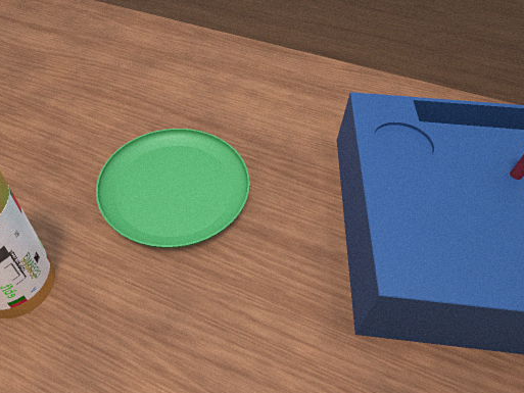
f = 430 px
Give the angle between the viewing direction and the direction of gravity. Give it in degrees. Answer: 38
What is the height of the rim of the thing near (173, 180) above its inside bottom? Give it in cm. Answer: 1.0
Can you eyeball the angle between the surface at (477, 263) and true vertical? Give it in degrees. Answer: 90
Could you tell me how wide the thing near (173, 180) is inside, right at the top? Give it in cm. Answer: 13.3
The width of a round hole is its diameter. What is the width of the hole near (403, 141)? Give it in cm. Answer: 4.7
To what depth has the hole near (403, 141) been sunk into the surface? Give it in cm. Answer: 0.3
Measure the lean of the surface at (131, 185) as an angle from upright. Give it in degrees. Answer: 90
